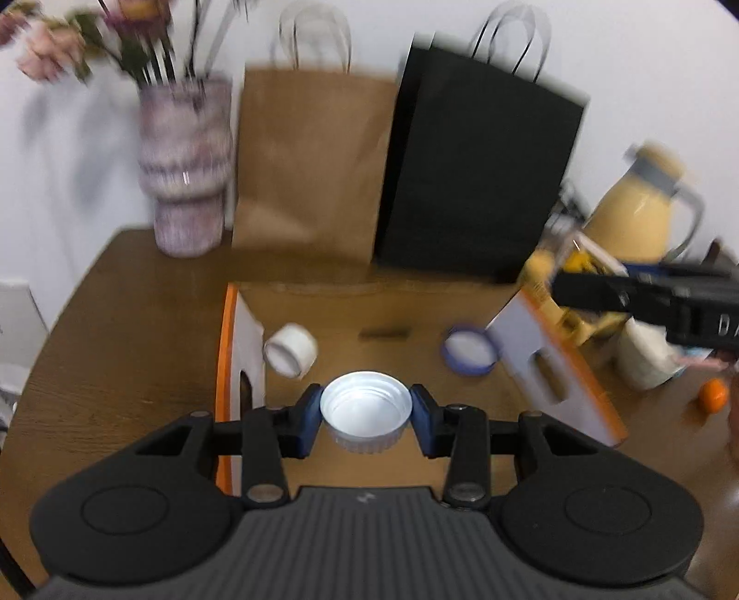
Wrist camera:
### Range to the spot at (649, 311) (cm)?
10.5 cm.

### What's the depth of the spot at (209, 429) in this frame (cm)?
8.8 cm.

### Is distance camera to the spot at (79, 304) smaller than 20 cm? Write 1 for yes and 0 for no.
0

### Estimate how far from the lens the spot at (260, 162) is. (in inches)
16.8 in.

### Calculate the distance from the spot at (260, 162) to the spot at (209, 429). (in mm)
423 mm.

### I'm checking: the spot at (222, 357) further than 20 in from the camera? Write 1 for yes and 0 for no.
0

